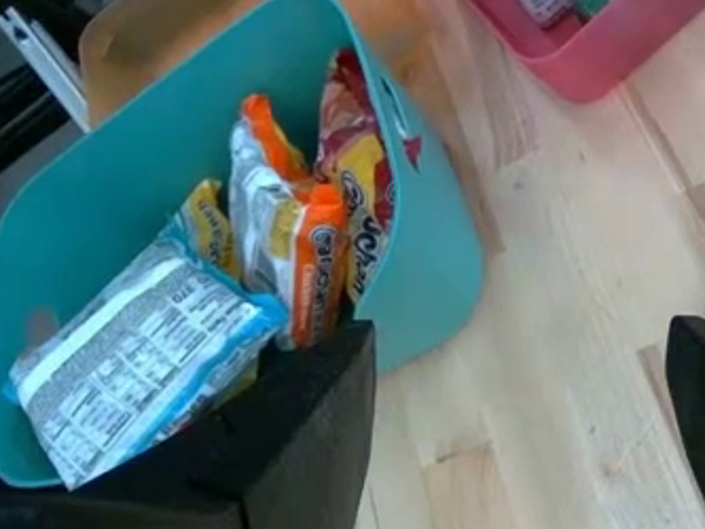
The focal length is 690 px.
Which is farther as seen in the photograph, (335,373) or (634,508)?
(634,508)

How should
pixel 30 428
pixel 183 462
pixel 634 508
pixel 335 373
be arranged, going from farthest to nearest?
pixel 30 428
pixel 634 508
pixel 335 373
pixel 183 462

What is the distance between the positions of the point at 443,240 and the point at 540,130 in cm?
11.6

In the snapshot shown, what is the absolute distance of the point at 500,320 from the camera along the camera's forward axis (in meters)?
0.369

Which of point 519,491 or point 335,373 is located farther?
point 519,491

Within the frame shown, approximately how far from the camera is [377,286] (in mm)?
282

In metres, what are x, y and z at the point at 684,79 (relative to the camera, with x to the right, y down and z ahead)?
(0.175, -0.098, 0.340)

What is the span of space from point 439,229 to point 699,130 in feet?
0.486

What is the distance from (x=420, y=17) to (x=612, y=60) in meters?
0.158

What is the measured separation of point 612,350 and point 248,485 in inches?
11.69

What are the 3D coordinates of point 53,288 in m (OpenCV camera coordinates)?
(-0.180, 0.014, 0.460)

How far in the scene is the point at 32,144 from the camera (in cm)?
72.9

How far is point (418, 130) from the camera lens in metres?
0.339

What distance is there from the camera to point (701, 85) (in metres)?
0.333

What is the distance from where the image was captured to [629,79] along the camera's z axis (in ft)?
1.185

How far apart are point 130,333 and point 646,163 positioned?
281 millimetres

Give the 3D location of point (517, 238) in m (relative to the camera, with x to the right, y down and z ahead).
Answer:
(0.092, -0.015, 0.376)

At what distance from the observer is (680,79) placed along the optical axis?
0.341 meters

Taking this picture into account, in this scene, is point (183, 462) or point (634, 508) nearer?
point (183, 462)

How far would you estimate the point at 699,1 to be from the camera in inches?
13.18

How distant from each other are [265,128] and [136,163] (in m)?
0.103

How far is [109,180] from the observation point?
453mm

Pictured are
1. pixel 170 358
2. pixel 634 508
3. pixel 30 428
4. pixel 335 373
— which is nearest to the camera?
pixel 335 373
